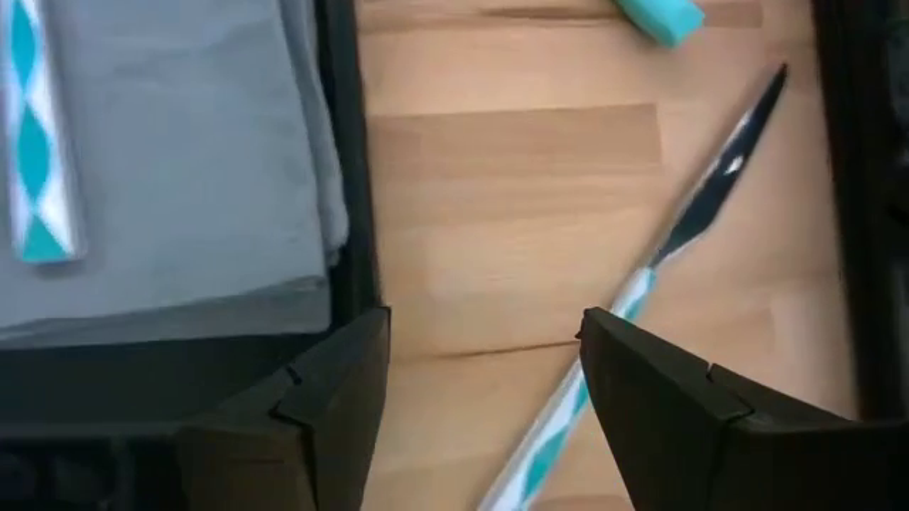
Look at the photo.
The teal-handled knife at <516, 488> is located 10 centimetres from the end effector's fingertips.
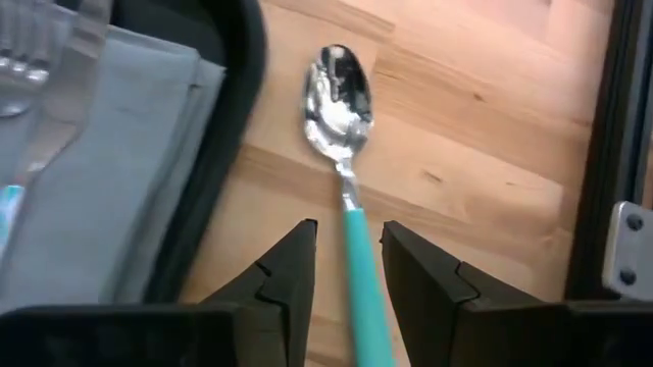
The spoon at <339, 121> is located 9 centimetres from the end effector's fingertips.
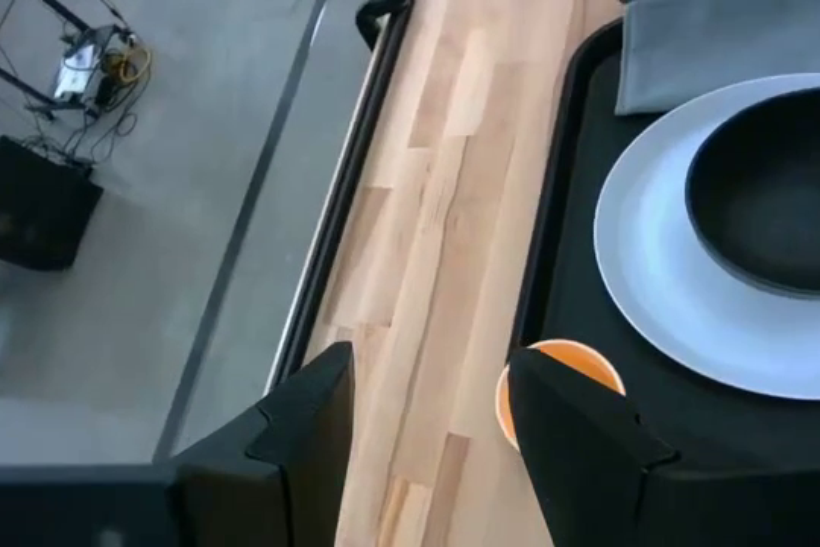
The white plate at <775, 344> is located 38 centimetres from the end effector's fingertips.
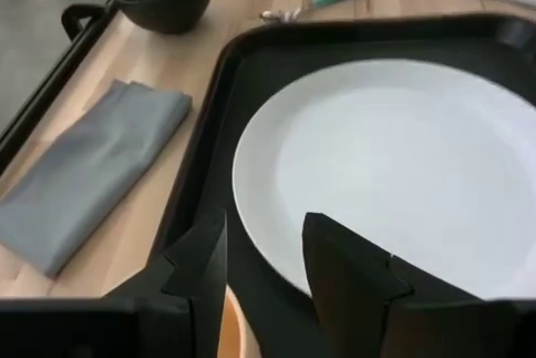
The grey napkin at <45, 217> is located 30 centimetres from the end effector's fingertips.
